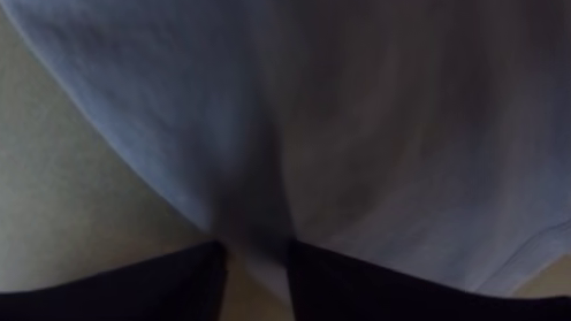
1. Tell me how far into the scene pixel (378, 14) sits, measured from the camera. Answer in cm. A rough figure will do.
Estimated at 9 cm.
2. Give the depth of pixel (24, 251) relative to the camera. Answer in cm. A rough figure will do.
I'd say 11 cm.
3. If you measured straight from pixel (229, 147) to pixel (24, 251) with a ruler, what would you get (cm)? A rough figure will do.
Estimated: 8 cm.
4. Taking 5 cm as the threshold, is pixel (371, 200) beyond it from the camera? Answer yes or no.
yes
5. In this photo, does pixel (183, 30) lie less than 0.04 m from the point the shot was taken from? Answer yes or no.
no
